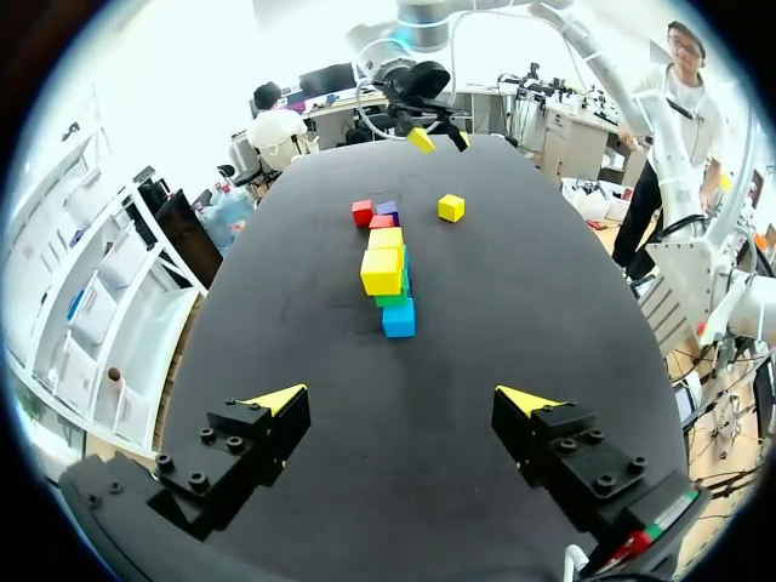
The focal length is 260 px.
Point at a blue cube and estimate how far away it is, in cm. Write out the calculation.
Position in the image: (397, 318)
Edge pixels: (382, 320), (413, 317)
Size in pixels = √((413 − 382)² + (320 − 317)²) = 31 px
True size ≈ 3.1 cm
Distance = focal length × true size / size in pixels = 260 × 3.1 / 31 = 26.0 cm
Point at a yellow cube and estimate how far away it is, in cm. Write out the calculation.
Position in the image: (381, 266)
Edge pixels: (381, 249), (381, 295)
Size in pixels = 295 − 249 = 46 px
True size ≈ 4.0 cm
Distance = focal length × true size / size in pixels = 260 × 4.0 / 46 = 22.6 cm
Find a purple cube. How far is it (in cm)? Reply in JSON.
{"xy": [383, 209], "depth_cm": 37.4}
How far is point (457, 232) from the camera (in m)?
0.369
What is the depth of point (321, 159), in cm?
65.5
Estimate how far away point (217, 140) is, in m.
1.758
